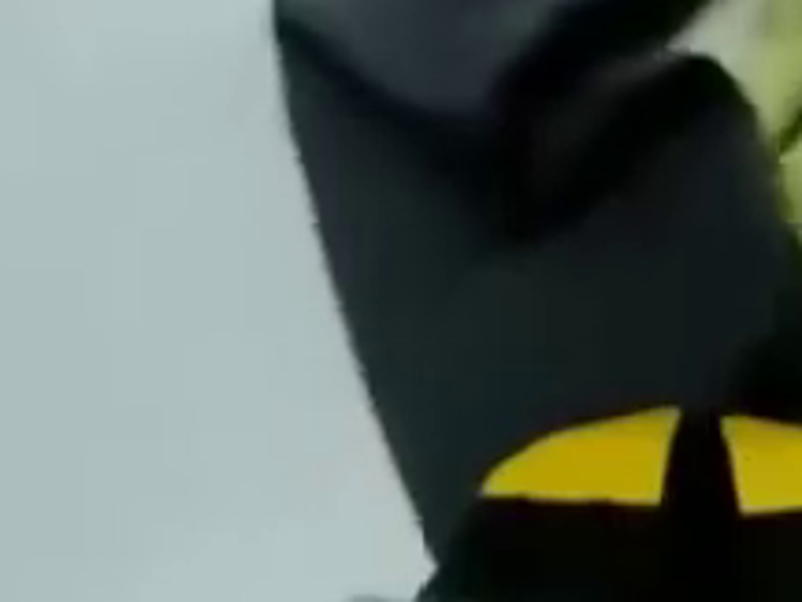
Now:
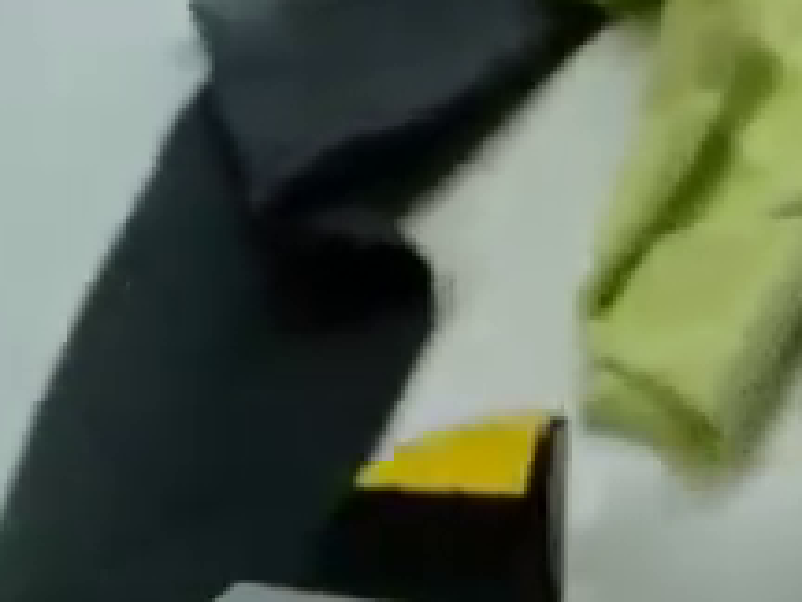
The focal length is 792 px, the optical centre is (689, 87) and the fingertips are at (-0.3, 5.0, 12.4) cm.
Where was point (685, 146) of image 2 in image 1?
[798, 72]
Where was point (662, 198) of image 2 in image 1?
[781, 121]
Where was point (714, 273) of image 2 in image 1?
out of view
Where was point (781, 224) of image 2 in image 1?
out of view
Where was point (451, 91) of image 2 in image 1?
[575, 21]
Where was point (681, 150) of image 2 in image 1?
[795, 76]
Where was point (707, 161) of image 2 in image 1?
out of view
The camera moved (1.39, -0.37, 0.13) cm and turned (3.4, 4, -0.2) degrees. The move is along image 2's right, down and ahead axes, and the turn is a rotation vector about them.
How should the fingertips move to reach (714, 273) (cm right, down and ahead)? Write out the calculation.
Match in image 1: out of view, so can't triangulate
Depth by eye ~ 15.5 cm
Right of the camera = (x - centre x) * depth / focal length = (714 - 689) * 15.5 / 792 = 0.5 cm
Down from the camera = (y - centre y) * depth / focal length = (273 - 87) * 15.5 / 792 = 3.6 cm
Offset = (right, down, depth) - fingertips = (0.5, 3.6, 15.5) - (-0.3, 5.0, 12.4) = (0.8, -1.4, 3.1) cm
Between the fingers? no
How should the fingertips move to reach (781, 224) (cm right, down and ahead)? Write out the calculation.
Match in image 1: out of view, so can't triangulate
Depth by eye ~ 15.8 cm
Right of the camera = (x - centre x) * depth / focal length = (781 - 689) * 15.8 / 792 = 1.8 cm
Down from the camera = (y - centre y) * depth / focal length = (224 - 87) * 15.8 / 792 = 2.7 cm
Offset = (right, down, depth) - fingertips = (1.8, 2.7, 15.8) - (-0.3, 5.0, 12.4) = (2.1, -2.3, 3.4) cm
Between the fingers? no
